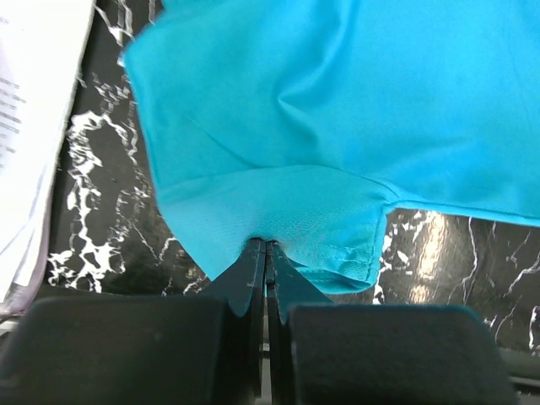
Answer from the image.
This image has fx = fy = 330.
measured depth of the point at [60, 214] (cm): 27.8
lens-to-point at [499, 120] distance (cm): 24.7
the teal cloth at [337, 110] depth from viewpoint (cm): 23.6
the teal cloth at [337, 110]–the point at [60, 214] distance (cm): 24.4
